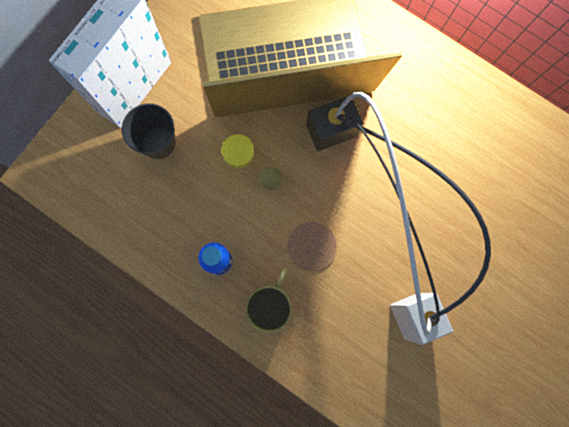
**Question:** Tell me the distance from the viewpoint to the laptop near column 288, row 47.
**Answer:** Roughly 96.2 centimetres.

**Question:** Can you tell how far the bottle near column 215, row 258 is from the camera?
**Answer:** Roughly 79.9 centimetres.

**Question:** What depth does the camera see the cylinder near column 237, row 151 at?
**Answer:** Roughly 91.6 centimetres.

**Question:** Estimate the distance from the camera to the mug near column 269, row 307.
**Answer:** Roughly 88.7 centimetres.

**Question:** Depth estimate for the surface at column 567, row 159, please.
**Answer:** Roughly 95.1 centimetres.

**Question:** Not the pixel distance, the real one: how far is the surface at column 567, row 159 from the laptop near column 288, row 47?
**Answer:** Roughly 57.2 centimetres.

